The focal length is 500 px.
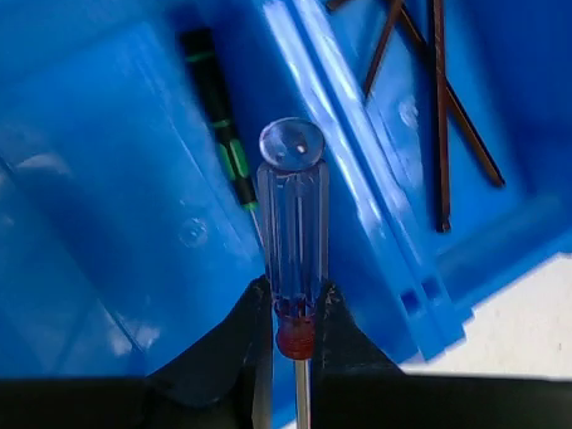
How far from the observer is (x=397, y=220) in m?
0.19

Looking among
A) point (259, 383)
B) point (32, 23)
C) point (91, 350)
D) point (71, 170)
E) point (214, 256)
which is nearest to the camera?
point (259, 383)

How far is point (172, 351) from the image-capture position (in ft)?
0.97

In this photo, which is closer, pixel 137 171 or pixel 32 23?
pixel 32 23

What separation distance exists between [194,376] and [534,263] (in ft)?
0.85

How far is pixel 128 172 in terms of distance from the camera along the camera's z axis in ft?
0.89

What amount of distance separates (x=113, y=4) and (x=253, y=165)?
0.346ft

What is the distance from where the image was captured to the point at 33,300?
21.4cm

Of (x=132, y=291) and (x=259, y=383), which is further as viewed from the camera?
(x=132, y=291)

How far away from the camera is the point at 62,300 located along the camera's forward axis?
237mm

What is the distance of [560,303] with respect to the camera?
358mm

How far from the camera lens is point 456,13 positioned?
29.5cm

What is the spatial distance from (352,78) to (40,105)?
0.17 m

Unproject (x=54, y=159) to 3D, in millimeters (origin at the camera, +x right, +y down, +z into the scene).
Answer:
(-119, -28, 262)

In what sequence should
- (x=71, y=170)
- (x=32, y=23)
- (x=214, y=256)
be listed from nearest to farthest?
(x=32, y=23), (x=71, y=170), (x=214, y=256)

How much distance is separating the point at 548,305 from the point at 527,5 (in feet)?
0.71

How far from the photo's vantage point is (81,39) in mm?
234

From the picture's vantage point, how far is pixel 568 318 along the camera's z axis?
36.3 centimetres

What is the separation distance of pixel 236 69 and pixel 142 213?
9.5cm

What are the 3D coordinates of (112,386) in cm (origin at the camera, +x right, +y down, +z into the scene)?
(-1.2, 1.2, 3.5)

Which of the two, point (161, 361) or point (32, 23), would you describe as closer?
point (32, 23)

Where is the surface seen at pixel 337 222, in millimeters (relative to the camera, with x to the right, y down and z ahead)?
(22, 3, 213)

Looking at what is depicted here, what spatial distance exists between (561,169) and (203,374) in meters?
0.29
